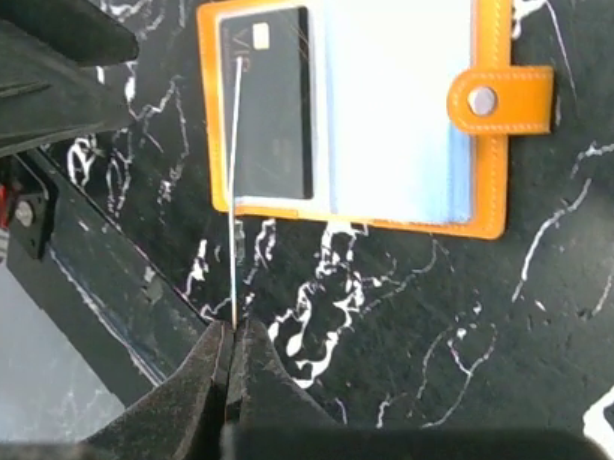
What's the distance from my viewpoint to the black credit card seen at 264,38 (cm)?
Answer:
About 29.9 centimetres
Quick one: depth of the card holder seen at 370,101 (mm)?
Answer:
About 266 millimetres
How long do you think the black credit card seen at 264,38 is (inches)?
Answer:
About 3.3 inches
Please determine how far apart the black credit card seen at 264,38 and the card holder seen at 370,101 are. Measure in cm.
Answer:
About 6.6 centimetres
